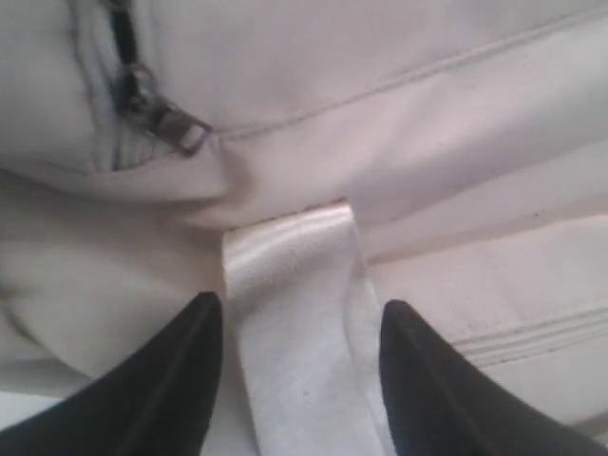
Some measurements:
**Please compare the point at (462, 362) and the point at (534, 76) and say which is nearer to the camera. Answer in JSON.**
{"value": "point at (462, 362)"}

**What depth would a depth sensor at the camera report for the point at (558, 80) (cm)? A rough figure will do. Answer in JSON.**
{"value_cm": 15}

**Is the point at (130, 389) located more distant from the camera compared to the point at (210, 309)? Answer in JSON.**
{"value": false}

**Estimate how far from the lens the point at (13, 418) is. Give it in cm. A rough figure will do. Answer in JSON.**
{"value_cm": 18}

